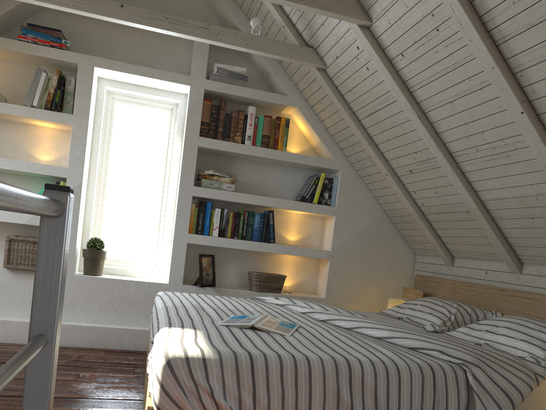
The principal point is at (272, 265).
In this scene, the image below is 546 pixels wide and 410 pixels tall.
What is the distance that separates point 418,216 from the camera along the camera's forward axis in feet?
10.0

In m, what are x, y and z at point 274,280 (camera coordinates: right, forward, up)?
(0.01, 3.34, -0.10)

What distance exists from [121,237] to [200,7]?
172cm

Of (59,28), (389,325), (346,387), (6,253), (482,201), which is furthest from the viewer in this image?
(59,28)

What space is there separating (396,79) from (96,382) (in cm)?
212

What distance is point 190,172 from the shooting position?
10.3 ft

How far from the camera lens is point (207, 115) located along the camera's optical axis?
318cm

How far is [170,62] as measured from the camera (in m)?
3.26

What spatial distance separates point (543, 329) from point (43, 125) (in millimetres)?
3086

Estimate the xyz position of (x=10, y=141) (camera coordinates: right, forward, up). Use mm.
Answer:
(-1706, 3053, 812)

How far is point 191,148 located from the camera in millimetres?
3139

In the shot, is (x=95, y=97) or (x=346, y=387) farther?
(x=95, y=97)

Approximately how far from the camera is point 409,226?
3348mm

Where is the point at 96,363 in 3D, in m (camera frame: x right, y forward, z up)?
(-1.00, 2.67, -0.56)

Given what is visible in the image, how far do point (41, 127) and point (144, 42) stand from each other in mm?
900

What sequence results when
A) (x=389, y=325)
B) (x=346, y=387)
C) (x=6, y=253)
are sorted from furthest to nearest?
(x=6, y=253)
(x=389, y=325)
(x=346, y=387)

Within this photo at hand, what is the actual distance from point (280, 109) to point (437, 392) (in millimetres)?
2456

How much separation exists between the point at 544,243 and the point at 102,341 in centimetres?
259

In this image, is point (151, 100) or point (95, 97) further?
point (151, 100)

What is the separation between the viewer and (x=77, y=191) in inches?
118

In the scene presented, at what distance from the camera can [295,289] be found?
3.60 metres

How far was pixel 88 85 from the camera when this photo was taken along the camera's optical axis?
2.96m

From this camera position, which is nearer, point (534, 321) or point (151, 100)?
point (534, 321)
